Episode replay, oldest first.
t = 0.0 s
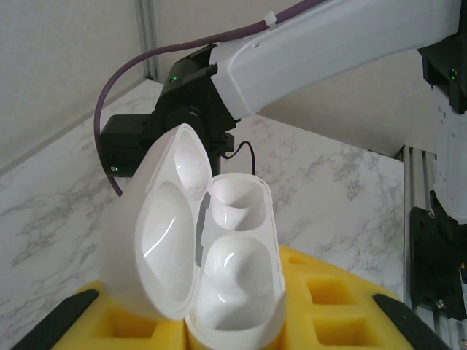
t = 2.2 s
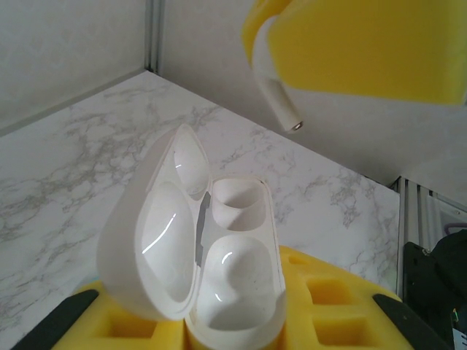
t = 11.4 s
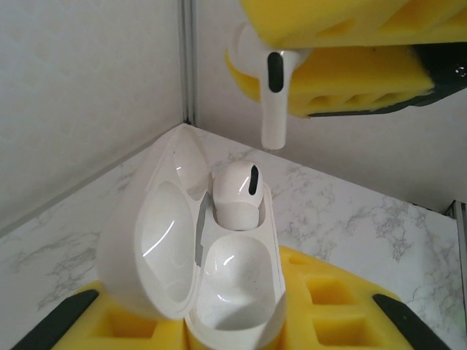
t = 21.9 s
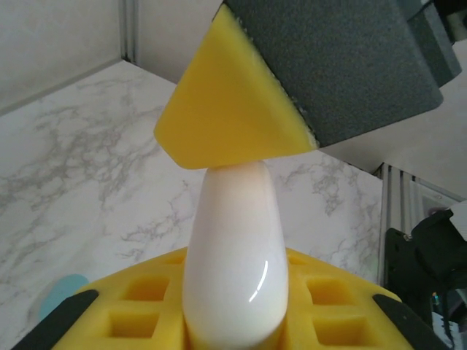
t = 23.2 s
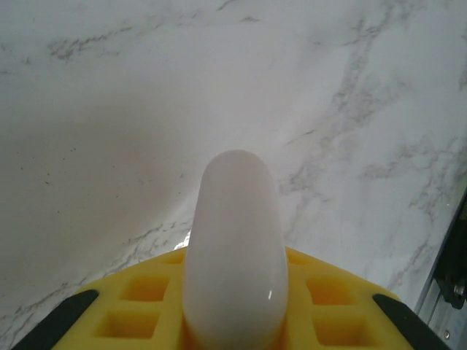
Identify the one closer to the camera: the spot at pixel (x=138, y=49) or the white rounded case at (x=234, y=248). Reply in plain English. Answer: It's the white rounded case at (x=234, y=248).
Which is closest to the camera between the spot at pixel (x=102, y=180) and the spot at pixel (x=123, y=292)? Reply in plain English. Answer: The spot at pixel (x=123, y=292) sits closer.
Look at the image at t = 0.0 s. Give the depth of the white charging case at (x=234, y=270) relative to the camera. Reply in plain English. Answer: Approximately 6.6 cm.
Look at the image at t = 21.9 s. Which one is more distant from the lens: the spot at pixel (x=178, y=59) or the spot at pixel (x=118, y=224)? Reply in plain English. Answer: The spot at pixel (x=178, y=59) sits farther back.
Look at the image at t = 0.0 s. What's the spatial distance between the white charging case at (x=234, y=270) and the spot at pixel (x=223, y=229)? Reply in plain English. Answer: My estimate is 1.0 cm.
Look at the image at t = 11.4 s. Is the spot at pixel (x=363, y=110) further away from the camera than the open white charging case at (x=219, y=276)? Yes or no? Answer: Yes.
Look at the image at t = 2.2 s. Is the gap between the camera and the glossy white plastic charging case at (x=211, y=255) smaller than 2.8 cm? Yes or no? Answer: No.
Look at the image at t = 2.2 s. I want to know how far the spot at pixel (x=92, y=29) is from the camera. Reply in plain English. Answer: 59.5 cm, roughly.
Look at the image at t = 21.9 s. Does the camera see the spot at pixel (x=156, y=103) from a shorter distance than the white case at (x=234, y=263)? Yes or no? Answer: No.
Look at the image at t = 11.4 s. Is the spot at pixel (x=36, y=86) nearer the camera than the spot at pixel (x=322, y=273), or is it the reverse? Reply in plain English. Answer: The spot at pixel (x=322, y=273) is the nearer one.
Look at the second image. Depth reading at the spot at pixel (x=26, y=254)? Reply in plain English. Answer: I'd estimate 36.3 cm.
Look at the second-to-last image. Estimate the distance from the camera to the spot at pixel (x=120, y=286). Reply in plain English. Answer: That's 6.3 cm.
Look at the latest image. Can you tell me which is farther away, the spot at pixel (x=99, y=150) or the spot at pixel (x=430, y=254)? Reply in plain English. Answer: The more distant is the spot at pixel (x=430, y=254).
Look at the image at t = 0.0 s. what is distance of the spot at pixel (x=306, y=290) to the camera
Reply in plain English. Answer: I'd say 6.1 cm.
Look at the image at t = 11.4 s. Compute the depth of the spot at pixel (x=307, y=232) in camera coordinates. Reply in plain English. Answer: Depth: 53.5 cm.
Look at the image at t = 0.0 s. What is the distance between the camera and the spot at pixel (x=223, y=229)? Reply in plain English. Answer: 7.1 cm, roughly.
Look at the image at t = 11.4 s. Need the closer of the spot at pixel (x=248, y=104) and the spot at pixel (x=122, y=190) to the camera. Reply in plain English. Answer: The spot at pixel (x=122, y=190) is nearer.
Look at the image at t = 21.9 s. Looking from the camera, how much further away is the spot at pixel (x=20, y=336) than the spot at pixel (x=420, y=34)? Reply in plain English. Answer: Roughly 23.7 cm farther from the camera.
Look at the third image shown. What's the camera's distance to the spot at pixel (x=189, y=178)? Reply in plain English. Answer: 8.4 cm, roughly.
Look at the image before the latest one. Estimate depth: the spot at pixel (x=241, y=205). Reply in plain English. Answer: About 7.0 cm from the camera.
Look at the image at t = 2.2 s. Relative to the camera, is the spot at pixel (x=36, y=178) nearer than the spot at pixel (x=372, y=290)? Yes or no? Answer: No.
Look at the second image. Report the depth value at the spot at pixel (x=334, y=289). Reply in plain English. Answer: Close to 6.5 cm.
